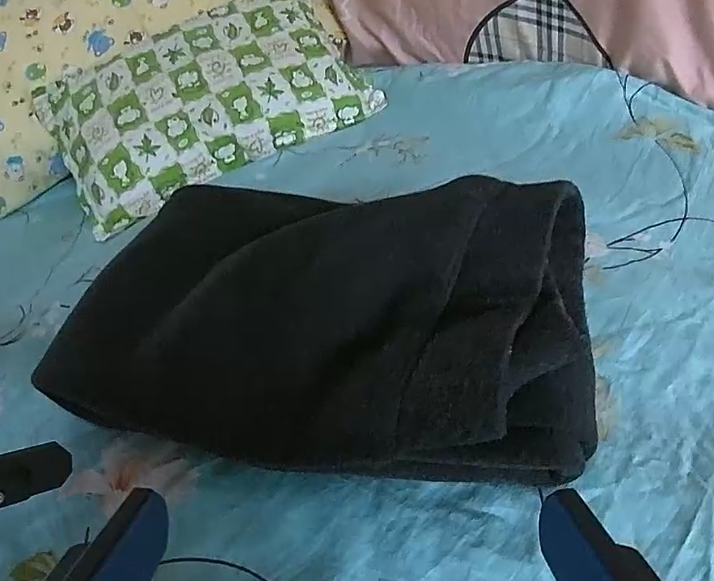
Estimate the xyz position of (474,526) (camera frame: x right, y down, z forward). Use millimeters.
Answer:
(42, 82, 157)

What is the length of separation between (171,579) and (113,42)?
0.573 m

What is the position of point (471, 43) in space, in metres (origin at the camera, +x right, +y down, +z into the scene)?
(0.122, -0.273, 0.486)

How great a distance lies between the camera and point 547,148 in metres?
0.363

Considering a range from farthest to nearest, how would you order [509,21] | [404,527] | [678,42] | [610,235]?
[509,21]
[678,42]
[610,235]
[404,527]

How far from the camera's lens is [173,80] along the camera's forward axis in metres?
0.468

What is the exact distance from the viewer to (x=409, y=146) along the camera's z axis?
43.6 centimetres

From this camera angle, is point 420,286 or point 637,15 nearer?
point 420,286

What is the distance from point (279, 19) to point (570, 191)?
1.517 feet

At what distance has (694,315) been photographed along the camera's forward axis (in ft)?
0.714

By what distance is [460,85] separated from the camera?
18.28 inches

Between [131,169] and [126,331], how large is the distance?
0.989ft

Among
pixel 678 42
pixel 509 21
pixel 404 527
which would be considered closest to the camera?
pixel 404 527

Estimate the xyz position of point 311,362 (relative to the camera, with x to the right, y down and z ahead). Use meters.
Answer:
(-0.015, 0.024, 0.168)

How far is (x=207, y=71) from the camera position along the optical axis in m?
0.475

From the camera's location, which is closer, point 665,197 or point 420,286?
point 420,286

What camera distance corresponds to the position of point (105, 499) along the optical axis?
18.8cm

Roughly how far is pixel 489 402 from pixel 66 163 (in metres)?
0.517

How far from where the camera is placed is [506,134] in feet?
1.287

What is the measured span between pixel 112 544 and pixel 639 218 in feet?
1.083

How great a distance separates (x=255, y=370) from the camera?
0.569ft

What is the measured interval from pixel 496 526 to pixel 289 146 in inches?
17.23
